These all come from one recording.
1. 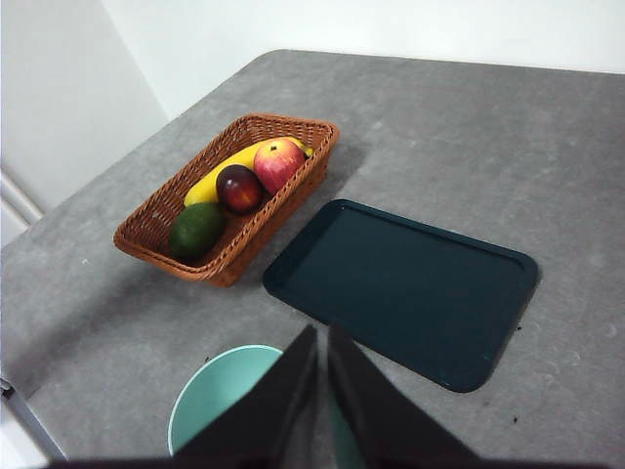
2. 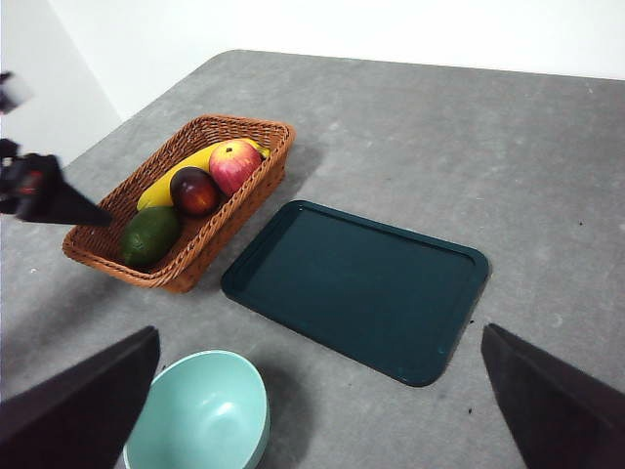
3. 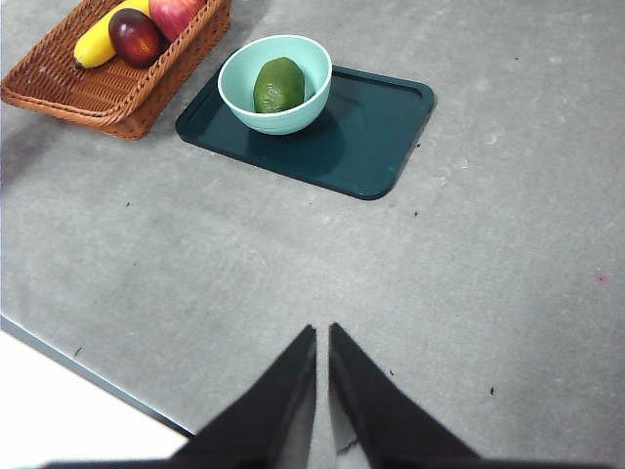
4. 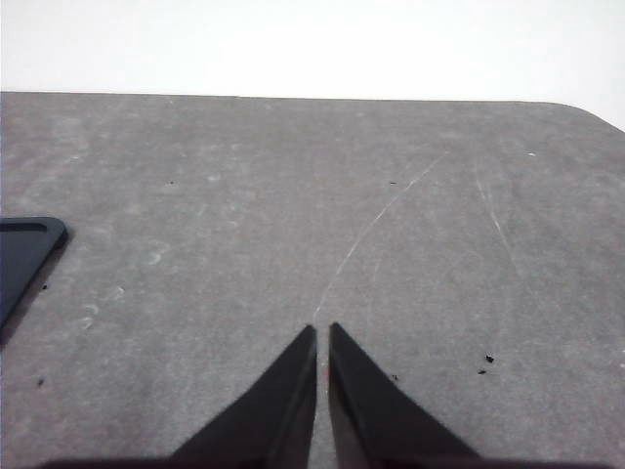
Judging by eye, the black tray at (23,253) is 0.330 meters from the camera.
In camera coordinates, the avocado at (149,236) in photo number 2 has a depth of 0.519 meters.
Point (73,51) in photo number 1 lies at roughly 1.120 meters from the camera.
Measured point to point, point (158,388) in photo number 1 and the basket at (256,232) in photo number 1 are 0.192 meters apart.
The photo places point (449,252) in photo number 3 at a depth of 0.393 meters.
